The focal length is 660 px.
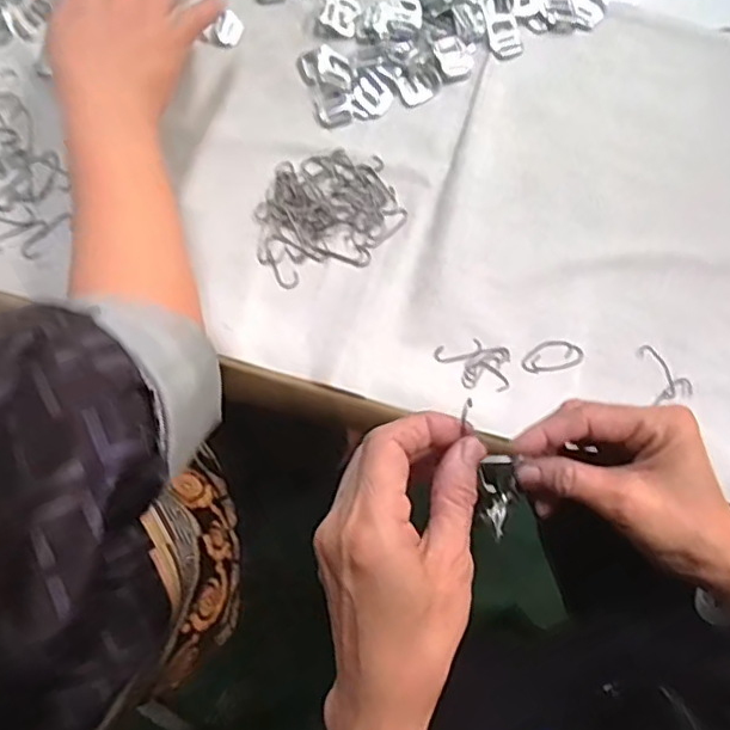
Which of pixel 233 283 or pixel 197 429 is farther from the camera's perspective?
pixel 233 283

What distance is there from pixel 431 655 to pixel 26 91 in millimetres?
558

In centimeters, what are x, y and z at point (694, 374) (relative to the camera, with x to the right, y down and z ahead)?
(23.5, 0.6, 44.7)

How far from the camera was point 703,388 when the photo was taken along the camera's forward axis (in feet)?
1.455

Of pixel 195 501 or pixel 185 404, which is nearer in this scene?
pixel 185 404

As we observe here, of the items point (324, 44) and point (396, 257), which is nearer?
point (396, 257)

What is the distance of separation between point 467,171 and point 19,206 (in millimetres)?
343

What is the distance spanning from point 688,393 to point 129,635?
1.348ft

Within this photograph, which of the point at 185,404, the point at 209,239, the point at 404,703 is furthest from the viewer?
the point at 209,239

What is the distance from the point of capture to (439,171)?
0.523 meters

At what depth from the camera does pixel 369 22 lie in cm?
57.0

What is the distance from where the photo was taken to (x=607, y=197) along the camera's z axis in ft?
1.634

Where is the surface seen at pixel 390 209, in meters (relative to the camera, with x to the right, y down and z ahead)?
(0.022, -0.115, 0.521)

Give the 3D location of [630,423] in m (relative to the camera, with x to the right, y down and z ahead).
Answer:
(0.125, 0.027, 0.295)

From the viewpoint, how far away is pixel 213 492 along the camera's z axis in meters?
0.577

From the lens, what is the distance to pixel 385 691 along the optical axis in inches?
9.57

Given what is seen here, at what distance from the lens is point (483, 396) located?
18.46 inches

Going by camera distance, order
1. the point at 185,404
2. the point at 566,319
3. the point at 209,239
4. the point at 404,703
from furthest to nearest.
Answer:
1. the point at 209,239
2. the point at 566,319
3. the point at 185,404
4. the point at 404,703

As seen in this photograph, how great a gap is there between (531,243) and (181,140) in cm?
28.0

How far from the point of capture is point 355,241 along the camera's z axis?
20.39 inches

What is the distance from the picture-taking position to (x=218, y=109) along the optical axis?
0.564 meters

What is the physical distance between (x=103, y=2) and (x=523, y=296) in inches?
13.26

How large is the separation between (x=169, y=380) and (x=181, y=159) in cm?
26.1
